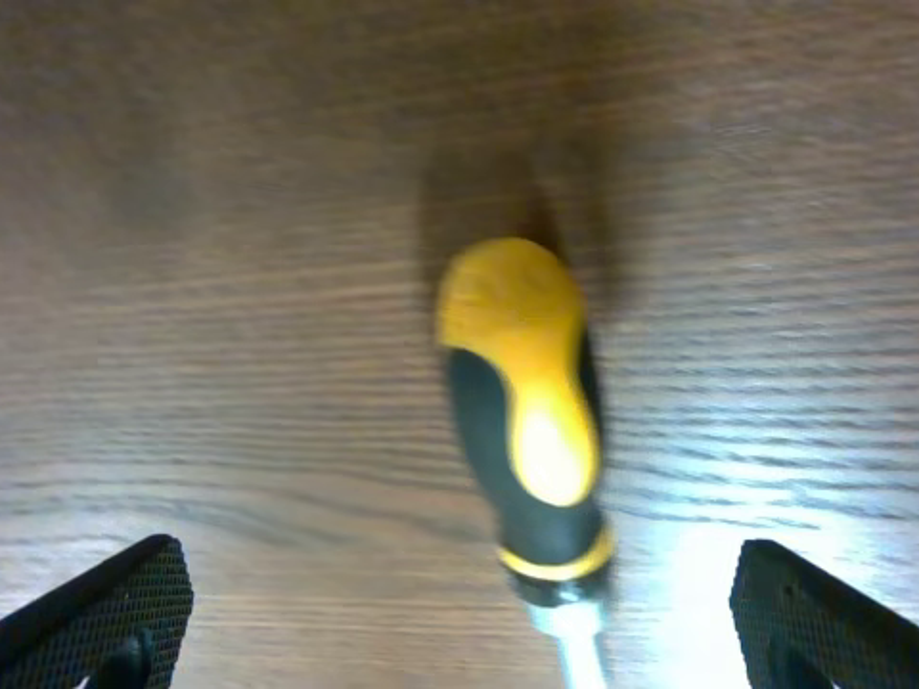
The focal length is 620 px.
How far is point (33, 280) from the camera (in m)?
0.15
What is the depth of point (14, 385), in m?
0.16
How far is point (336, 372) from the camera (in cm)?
14.6
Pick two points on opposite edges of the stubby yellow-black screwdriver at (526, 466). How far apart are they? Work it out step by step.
Real span ≈ 2.4 cm
Opposite edges: (475, 475), (600, 454)
Span in pixels = √((600 - 475)² + (475 - 454)²) = 127 px
